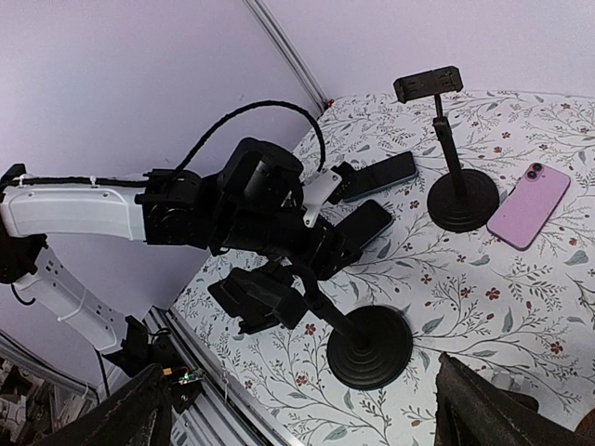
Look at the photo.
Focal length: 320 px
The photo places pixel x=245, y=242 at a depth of 32.3 centimeters.
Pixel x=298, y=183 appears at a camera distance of 32.0 centimeters.
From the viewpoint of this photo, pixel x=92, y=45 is 49.4 centimeters away.
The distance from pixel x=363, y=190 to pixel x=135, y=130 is 49.2 centimeters.
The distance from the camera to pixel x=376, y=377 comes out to 33.4 centimeters.
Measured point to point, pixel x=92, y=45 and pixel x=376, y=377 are 77.3 centimeters apart.
